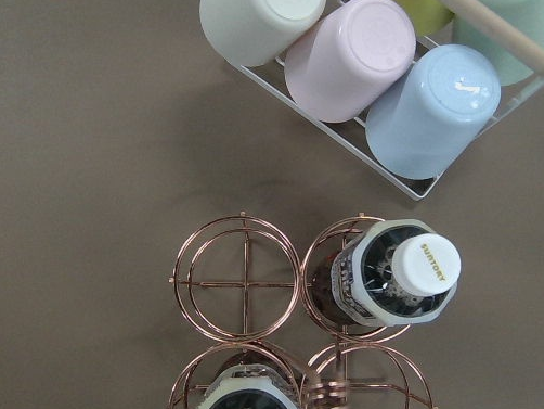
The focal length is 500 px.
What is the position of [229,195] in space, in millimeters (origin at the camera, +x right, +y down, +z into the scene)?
(-39, -8, 468)

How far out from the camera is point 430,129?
33.5 centimetres

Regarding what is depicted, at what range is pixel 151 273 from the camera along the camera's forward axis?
0.457m

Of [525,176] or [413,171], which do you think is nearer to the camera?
[413,171]

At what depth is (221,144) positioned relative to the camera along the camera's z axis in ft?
1.558

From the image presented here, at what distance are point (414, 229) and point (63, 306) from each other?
316mm

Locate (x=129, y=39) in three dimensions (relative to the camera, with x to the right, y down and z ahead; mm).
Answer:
(-135, -156, 490)

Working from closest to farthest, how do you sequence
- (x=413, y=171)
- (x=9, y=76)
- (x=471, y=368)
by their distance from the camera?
1. (x=413, y=171)
2. (x=471, y=368)
3. (x=9, y=76)

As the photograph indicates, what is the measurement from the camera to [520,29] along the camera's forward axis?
32.9cm

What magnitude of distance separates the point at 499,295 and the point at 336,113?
23.2cm

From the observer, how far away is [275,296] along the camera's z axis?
0.454 meters

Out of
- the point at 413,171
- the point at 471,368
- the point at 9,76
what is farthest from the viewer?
the point at 9,76

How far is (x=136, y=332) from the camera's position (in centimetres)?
45.0

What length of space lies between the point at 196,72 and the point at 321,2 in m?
0.184

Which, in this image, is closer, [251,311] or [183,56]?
[251,311]

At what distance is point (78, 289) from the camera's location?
1.493ft

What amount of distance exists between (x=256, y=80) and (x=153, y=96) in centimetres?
9.7

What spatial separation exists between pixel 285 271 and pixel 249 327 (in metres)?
0.059

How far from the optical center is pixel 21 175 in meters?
0.471

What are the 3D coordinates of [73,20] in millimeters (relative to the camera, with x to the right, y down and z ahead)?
(-188, -175, 493)

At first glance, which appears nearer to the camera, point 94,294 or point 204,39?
point 94,294

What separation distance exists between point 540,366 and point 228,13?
0.401 m

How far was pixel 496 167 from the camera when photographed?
1.543 feet
